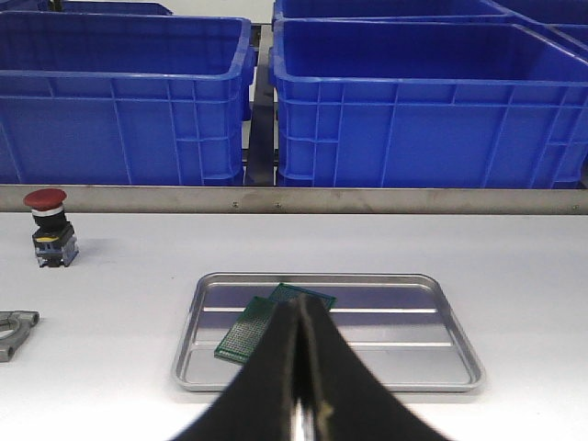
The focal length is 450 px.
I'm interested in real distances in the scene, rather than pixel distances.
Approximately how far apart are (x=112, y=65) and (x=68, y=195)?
1.010 ft

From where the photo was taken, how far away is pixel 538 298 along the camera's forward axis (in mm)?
440

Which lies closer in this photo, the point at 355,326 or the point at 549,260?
the point at 355,326

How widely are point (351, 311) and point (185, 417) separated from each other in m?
0.169

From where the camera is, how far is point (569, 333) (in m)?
0.396

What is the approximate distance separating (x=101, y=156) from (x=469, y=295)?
0.457m

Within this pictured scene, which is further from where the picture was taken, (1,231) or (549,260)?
(1,231)

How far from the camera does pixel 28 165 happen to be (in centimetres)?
57.2

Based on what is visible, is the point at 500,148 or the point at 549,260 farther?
the point at 500,148

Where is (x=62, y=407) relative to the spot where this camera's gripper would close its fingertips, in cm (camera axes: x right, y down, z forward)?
(-16.4, 10.5, 19.8)

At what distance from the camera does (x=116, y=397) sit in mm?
324

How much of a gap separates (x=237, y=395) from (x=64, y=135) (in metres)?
0.560

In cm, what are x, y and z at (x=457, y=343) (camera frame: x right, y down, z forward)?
(13.4, 11.0, 37.8)

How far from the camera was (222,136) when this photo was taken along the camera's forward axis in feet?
1.814

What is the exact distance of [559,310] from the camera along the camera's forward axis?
1.393 ft

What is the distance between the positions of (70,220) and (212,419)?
1.872 ft

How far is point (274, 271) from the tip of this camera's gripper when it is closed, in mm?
358

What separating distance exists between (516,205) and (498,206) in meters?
0.024

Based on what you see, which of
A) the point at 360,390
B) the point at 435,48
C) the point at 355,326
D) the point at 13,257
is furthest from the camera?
the point at 435,48

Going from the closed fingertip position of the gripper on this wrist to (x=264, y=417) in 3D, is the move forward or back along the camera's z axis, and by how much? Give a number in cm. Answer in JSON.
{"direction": "back", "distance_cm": 5.0}

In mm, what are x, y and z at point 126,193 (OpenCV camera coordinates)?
(-221, -23, 584)

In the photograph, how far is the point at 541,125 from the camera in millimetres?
541

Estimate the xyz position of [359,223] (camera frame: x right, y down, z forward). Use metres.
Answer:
(0.079, 0.016, 0.570)

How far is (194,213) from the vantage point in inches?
23.52

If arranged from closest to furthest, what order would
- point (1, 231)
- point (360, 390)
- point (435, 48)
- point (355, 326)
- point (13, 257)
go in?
point (360, 390) < point (355, 326) < point (13, 257) < point (1, 231) < point (435, 48)

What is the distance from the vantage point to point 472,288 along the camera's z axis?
45.2 cm

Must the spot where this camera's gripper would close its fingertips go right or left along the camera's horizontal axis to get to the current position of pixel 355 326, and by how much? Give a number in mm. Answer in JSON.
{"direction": "right", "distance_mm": 50}
